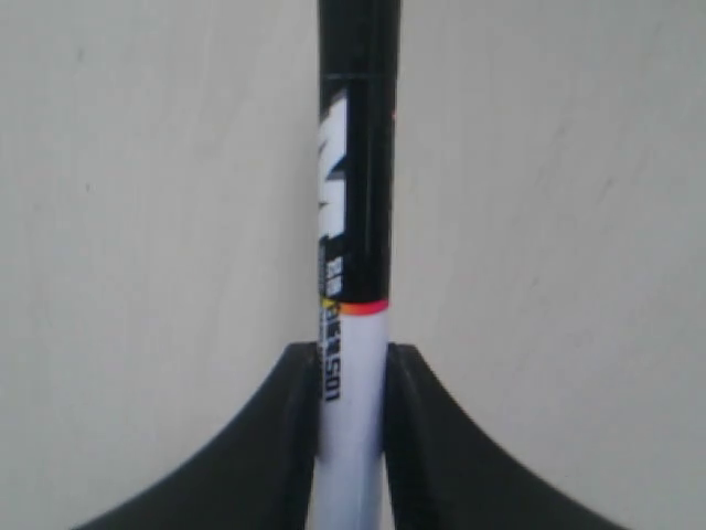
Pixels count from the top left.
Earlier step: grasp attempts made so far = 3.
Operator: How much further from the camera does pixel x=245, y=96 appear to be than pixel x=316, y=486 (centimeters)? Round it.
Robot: By about 4 centimetres.
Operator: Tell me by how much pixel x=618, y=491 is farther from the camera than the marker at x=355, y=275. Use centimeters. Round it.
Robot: Around 7 centimetres deeper.
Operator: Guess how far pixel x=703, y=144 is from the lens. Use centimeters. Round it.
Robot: Maybe 12 centimetres.
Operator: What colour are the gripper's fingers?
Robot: The gripper's fingers are black.
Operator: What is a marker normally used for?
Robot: It is normally used for writing or drawing.
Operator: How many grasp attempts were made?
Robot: 3 attempts
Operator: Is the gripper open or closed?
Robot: Closed around an object.
